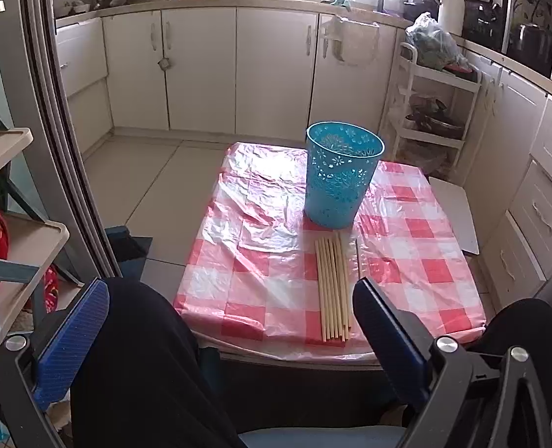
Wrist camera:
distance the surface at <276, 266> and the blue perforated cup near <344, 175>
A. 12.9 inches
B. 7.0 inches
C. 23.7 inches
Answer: B
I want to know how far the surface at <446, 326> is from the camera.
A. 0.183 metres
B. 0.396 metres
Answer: B
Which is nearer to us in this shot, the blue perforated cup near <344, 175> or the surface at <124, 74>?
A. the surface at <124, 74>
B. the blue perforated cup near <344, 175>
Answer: B
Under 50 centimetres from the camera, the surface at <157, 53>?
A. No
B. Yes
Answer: A
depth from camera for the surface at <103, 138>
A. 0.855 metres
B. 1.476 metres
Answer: B
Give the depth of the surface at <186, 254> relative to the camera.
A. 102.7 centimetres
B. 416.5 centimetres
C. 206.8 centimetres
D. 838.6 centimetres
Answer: A
